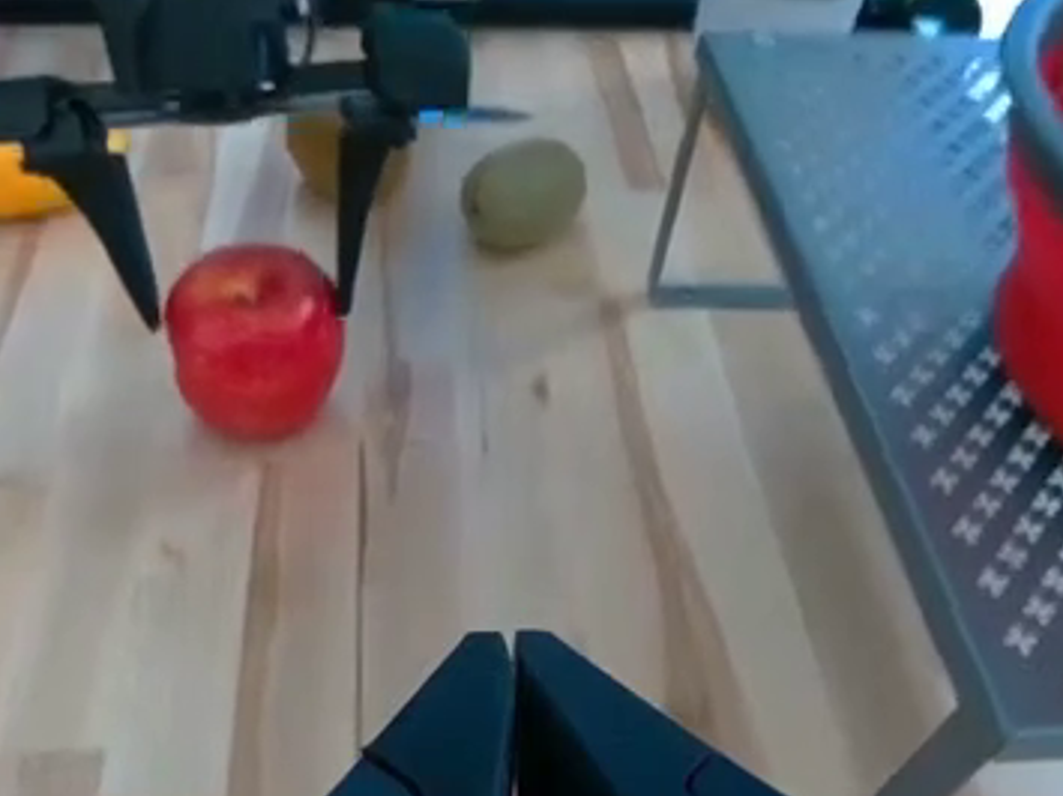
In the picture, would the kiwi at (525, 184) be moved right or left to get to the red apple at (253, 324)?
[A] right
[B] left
B
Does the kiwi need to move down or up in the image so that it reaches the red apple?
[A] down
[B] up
A
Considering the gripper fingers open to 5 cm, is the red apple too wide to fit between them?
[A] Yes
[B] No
A
